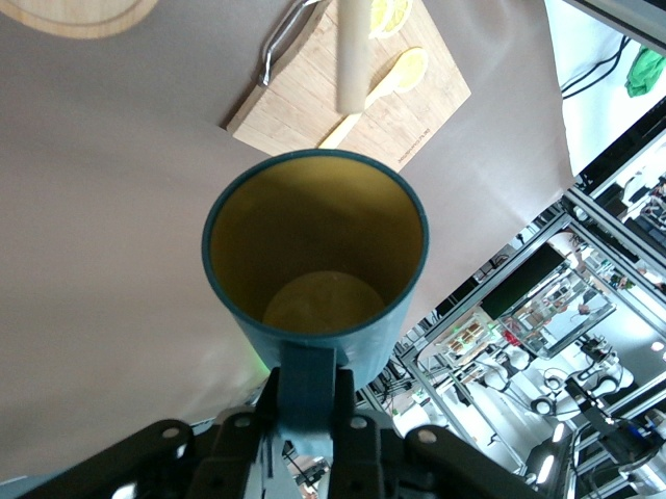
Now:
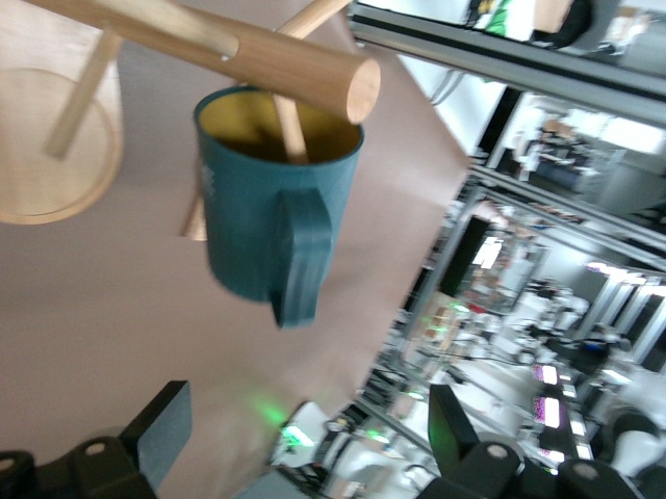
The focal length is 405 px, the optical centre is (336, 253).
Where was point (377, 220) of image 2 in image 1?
[446, 205]
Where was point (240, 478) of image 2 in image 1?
[215, 408]
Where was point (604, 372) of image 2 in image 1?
[640, 466]
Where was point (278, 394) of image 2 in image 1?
hidden
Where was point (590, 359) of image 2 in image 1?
[632, 446]
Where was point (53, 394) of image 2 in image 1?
[31, 248]
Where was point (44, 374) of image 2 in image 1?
[23, 222]
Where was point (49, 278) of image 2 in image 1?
[49, 111]
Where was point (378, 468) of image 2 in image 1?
hidden
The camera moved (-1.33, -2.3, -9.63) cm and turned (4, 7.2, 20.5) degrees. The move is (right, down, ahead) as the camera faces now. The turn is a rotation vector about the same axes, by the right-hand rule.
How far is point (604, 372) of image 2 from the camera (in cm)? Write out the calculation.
Same point in image 1: (640, 466)
Lens distortion: small
Corrected for the turn = (640, 466) rotated by (-4, -7.2, -20.5) degrees = (629, 376)
Parallax in x = 629 − 604 = 25 px
Pixels from centre = 629 − 336 = 293 px
Depth = (focal length × move right − pixels from centre × move ahead) / parallax = (405 × (-1.33) − 293 × (-9.63)) / 25 = (-538.65 − (-2821.59)) / 25 = 2282.94 / 25 = 91.3 cm
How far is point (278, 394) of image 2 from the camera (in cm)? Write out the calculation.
Same point in image 1: hidden, so can't triangulate
Depth by eye ≈ 105.4 cm
